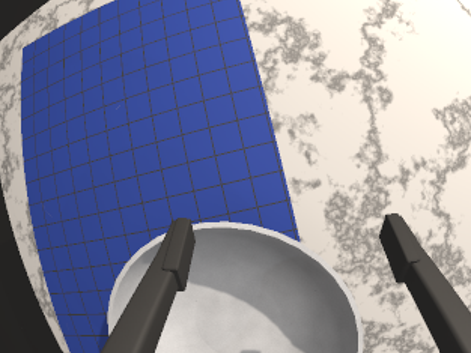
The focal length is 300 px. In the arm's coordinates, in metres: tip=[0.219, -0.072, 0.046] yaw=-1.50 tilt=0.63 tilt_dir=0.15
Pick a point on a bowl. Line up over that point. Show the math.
Bowl: at (249, 334)
Going straight down, the gripper lands at: (286, 210)
Gap right in the picture ~ -0.026 m
Gap up in the picture ~ -0.089 m
Picture right, in the arm's axes = (cos(yaw), sin(yaw)) = (cos(-1.50), sin(-1.50)) = (0.071, -0.997)
Picture up, in the arm's axes = (-sin(yaw), cos(yaw)) = (0.997, 0.071)
Move = gap right * picture right + gap up * picture up = -0.026 * (0.071, -0.997) + (-0.089) * (0.997, 0.071) = (-0.091, 0.020) m
New position = tip + move = (0.219, -0.072) + (-0.091, 0.020) = (0.128, -0.052) m
Length of the move = sqrt((-0.091)**2 + 0.020**2) = 0.093 m
Already lined up (within 0.02 m)? 0.093 >= 0.02, so no
